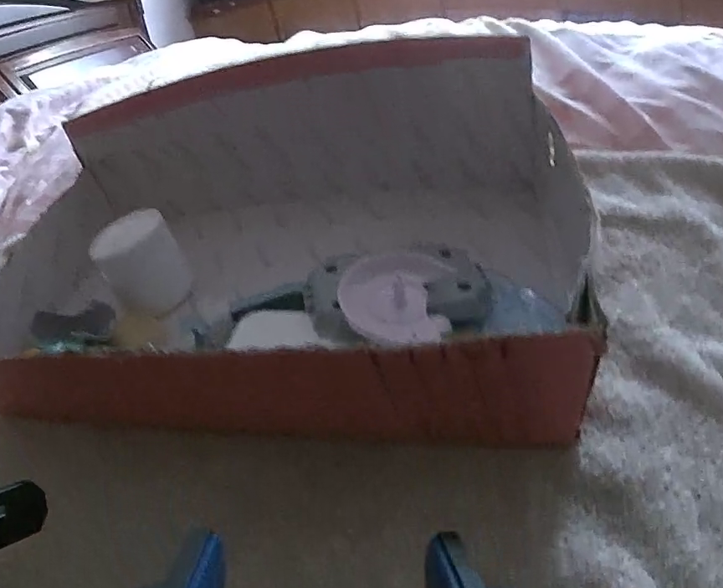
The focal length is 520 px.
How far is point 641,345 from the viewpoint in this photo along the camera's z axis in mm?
181

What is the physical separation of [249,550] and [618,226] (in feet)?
0.740

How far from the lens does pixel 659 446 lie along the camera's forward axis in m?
0.147

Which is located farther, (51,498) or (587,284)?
(51,498)

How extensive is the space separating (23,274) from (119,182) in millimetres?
91

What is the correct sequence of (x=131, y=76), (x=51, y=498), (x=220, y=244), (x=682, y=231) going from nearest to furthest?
(x=51, y=498) → (x=682, y=231) → (x=220, y=244) → (x=131, y=76)

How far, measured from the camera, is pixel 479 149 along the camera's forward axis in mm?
263

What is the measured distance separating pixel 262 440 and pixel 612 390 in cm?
13.0

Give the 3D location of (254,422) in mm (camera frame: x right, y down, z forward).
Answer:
(-37, 44, 172)

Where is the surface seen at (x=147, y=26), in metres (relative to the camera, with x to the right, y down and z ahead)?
(-0.838, -1.176, 1.814)

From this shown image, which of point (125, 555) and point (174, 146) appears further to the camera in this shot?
point (174, 146)

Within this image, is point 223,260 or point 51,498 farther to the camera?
point 223,260

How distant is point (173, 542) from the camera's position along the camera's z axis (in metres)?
0.151

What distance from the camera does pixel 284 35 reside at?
87.50 inches

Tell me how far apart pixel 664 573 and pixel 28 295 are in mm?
323

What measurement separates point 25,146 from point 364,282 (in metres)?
0.711

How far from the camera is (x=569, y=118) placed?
0.351 m

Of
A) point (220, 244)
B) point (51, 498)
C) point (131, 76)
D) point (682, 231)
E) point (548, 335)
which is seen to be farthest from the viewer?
point (131, 76)

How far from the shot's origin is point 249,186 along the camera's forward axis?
0.303m

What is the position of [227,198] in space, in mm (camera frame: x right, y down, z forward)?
(-82, -62, 311)

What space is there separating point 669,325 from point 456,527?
4.97 inches

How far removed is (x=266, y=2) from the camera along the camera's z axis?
84.43 inches

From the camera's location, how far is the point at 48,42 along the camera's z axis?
1265 millimetres
